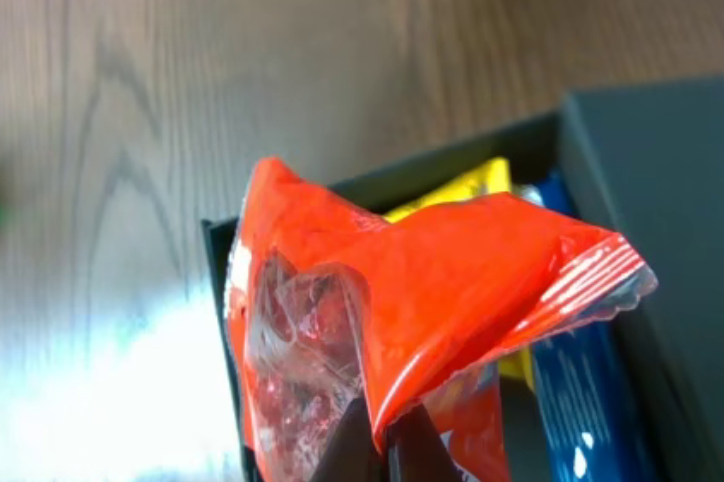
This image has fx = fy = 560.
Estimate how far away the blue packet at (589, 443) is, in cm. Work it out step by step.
Actual size ~ 4.1 cm
Endpoints: (551, 456), (639, 427)
Size in pixels = sqrt((639 - 551)**2 + (456 - 427)**2) = 93 px
Depth = focal length * actual size / size in pixels = 560 * 4.1 / 93 = 24.7 cm
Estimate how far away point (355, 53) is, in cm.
36.9
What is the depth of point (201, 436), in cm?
33.7
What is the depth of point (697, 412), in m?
0.21
